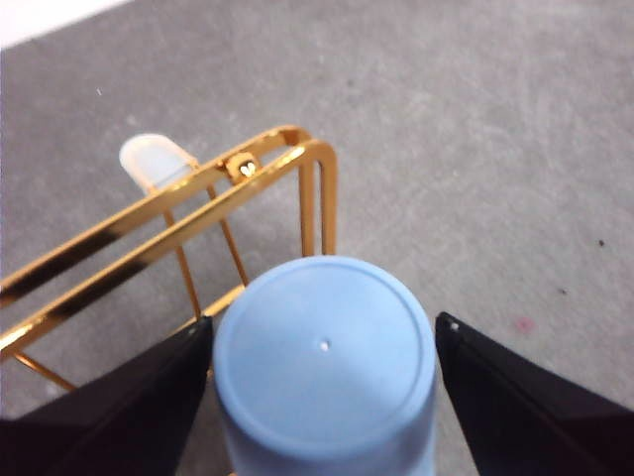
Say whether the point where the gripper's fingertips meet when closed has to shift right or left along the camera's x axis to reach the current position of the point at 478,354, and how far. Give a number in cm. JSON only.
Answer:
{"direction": "right", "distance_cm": 3.5}

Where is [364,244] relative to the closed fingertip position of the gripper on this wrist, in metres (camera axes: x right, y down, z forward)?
(0.027, -0.023, 0.175)

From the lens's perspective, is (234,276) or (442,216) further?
(442,216)

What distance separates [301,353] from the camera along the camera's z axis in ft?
0.357

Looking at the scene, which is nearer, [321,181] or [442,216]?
[321,181]

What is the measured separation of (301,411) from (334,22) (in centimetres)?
45.3

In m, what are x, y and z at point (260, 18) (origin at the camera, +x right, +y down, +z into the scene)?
(-0.068, -0.232, 0.476)

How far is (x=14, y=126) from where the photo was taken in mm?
383

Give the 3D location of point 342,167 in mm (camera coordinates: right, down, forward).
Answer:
(14, -56, 349)

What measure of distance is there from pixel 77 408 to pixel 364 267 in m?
0.073

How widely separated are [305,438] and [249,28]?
17.96 inches

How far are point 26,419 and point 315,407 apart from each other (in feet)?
0.180

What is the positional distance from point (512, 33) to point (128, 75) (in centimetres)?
37.5

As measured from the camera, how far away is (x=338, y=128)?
1.229 ft

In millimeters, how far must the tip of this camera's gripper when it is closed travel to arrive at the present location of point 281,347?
25

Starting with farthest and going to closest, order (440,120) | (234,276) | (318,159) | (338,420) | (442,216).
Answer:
(440,120) → (442,216) → (234,276) → (318,159) → (338,420)

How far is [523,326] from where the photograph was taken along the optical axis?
10.64 inches

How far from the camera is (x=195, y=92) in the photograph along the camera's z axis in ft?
1.330

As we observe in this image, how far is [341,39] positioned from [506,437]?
1.415ft

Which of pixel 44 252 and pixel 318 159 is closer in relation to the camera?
pixel 318 159

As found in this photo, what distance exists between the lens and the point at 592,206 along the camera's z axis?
1.053ft

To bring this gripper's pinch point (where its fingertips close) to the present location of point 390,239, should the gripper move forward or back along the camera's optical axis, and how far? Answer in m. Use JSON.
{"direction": "forward", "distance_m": 0.176}

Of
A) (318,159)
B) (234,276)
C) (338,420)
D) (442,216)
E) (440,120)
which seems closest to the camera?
(338,420)

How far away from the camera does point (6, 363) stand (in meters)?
0.262

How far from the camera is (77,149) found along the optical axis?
365 mm

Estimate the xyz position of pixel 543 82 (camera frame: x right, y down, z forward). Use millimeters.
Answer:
(195, -139, 403)

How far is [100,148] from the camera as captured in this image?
0.366m
